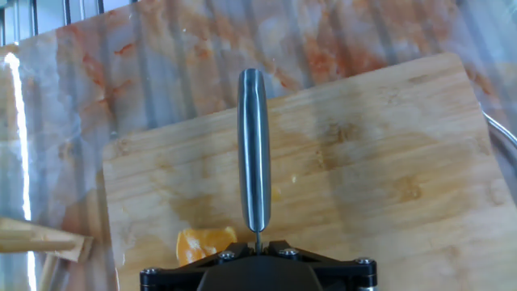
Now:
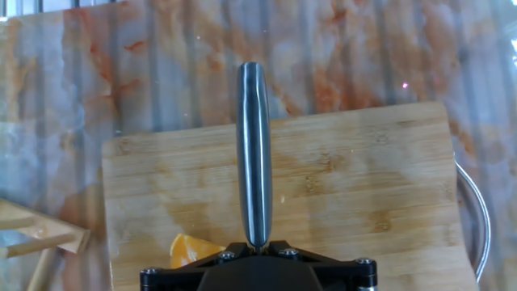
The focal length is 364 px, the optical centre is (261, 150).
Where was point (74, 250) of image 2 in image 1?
[76, 259]
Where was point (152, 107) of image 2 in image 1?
[145, 103]
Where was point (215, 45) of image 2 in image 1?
[202, 35]
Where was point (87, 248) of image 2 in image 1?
[90, 256]
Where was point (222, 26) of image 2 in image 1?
[206, 15]
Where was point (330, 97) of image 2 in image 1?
[326, 63]
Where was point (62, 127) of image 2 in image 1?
[60, 137]
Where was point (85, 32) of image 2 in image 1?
[77, 45]
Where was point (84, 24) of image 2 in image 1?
[76, 38]
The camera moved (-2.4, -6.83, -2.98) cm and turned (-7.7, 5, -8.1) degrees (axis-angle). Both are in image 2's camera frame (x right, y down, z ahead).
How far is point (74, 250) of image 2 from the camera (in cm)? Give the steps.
Same point in image 1: (76, 259)
Lens distortion: small
With the camera's turn undone = (76, 259) rotated by (7.7, -5, 8.1) degrees = (29, 182)
Parallax in y = 182 − 250 = -68 px
Pixels from centre = 182 − 150 = 32 px
Depth = (focal length × move down − pixels from centre × move ahead) / parallax = (364 × (-6.83) − 32 × (-2.98)) / (-68) = (-2486.12 − (-95.36)) / (-68) = -2390.76 / (-68) = 35.2 cm
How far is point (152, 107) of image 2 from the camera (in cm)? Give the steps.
Same point in image 1: (145, 103)
Lens distortion: small
With the camera's turn undone = (145, 103) rotated by (7.7, -5, 8.1) degrees = (117, 30)
Parallax in y = 30 − 107 = -77 px
Pixels from centre = 30 − 150 = -120 px
Depth = (focal length × move down − pixels from centre × move ahead) / parallax = (364 × (-6.83) − (-120) × (-2.98)) / (-77) = (-2486.12 − 357.6) / (-77) = -2843.72 / (-77) = 36.9 cm
